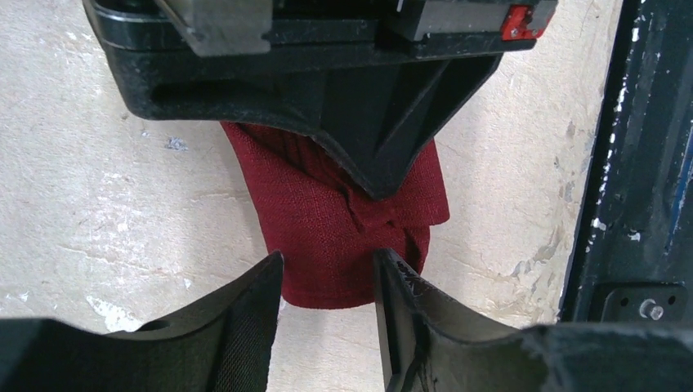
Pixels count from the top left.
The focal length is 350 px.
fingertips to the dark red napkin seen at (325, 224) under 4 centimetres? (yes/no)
yes

